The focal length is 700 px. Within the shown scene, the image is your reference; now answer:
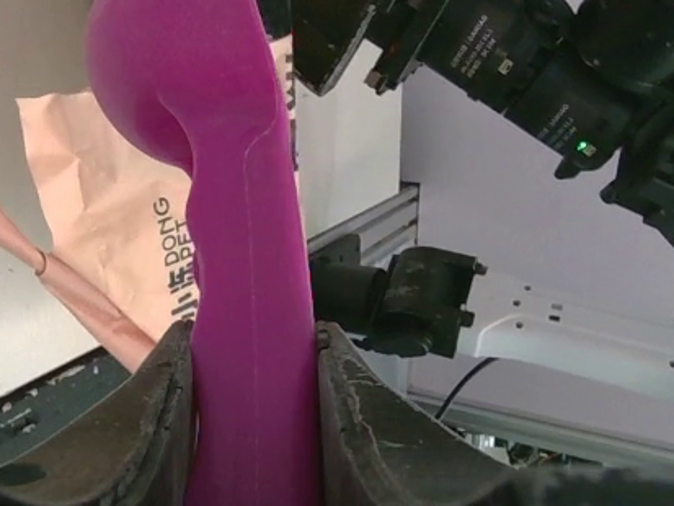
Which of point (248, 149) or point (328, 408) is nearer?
point (328, 408)

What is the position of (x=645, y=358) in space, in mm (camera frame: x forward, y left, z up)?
(534, -222, -77)

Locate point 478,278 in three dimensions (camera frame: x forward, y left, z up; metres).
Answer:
(0.575, -0.111, -0.020)

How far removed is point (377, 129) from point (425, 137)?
0.140 m

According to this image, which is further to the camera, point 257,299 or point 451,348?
point 451,348

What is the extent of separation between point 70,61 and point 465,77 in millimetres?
206

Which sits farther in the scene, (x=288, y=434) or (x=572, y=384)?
(x=572, y=384)

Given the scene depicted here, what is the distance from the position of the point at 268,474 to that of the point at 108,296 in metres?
0.222

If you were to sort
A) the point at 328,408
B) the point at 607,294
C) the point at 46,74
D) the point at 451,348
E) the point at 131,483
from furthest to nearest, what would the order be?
the point at 607,294, the point at 451,348, the point at 46,74, the point at 328,408, the point at 131,483

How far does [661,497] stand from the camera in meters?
0.035

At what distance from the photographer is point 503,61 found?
0.352m

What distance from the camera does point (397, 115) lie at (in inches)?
32.81

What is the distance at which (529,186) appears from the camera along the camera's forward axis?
2.848ft

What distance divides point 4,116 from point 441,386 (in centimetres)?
74.2

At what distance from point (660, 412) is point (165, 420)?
0.886 metres

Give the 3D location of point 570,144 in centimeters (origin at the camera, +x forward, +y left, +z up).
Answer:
(36.3, -11.5, 5.4)

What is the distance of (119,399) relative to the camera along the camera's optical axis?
96 millimetres

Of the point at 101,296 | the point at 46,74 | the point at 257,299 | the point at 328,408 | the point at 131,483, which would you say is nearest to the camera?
the point at 131,483

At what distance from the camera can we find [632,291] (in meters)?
0.853

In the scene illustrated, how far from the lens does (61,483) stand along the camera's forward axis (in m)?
0.064

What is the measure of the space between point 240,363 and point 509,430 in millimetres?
868

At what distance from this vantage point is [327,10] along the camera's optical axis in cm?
33.7

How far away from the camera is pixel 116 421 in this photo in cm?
8.8
